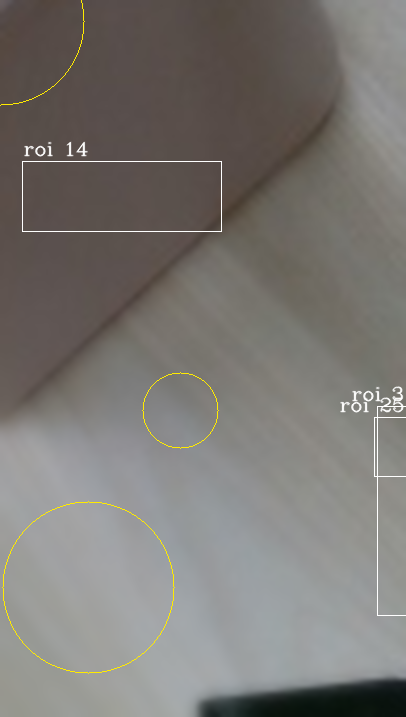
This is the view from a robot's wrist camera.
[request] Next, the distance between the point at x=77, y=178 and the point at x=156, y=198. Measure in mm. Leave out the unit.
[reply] 34
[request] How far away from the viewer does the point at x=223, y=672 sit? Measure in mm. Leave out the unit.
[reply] 232
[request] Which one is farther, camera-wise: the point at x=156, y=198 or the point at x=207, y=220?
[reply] point at x=207, y=220
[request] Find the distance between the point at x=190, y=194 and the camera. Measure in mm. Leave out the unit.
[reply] 206
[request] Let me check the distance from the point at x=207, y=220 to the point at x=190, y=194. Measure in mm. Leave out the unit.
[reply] 22
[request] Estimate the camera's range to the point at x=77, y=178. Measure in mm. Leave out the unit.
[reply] 164
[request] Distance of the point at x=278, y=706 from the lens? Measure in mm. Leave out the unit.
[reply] 85
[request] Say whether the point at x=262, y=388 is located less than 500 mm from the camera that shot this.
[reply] Yes.
